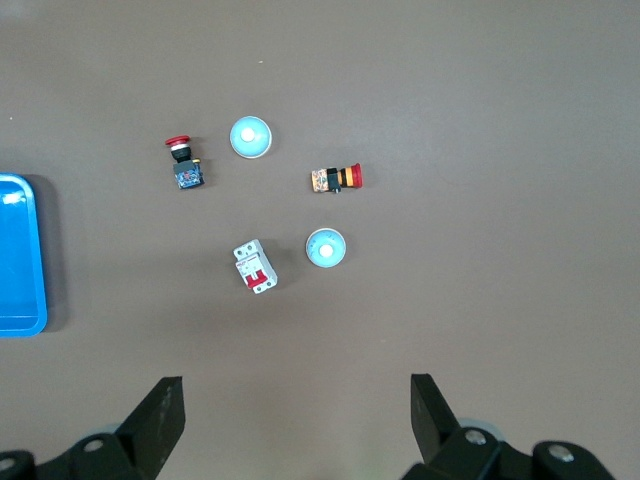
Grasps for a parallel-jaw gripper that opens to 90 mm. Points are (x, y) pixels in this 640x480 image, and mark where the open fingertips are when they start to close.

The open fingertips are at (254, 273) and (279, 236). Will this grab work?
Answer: No

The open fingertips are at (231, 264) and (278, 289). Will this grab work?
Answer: Yes

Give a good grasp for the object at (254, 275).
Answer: [[233, 275], [278, 258]]

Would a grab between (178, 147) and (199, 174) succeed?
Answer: No

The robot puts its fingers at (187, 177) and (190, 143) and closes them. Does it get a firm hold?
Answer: No

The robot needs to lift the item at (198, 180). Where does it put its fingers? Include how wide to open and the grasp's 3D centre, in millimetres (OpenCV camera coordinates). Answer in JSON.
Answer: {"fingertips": [[171, 168], [206, 157]], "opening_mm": 59, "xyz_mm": [-211, -124, 611]}

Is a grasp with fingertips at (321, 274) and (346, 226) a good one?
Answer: Yes

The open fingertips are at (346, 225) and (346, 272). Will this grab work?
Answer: No

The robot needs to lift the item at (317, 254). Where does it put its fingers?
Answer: [[301, 249], [350, 244]]

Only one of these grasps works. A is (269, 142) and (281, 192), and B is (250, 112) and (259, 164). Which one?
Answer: B

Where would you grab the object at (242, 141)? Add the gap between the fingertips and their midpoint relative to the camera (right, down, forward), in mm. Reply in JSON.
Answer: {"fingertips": [[238, 160], [267, 117]], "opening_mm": 81, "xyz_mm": [-109, -160, 604]}

